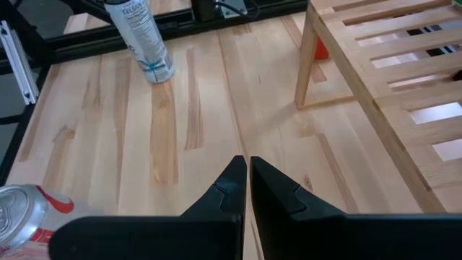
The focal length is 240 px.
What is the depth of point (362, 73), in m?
0.183
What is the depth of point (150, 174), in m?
0.342
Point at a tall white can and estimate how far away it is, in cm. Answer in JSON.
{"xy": [141, 40], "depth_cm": 35.9}
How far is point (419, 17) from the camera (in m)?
0.206
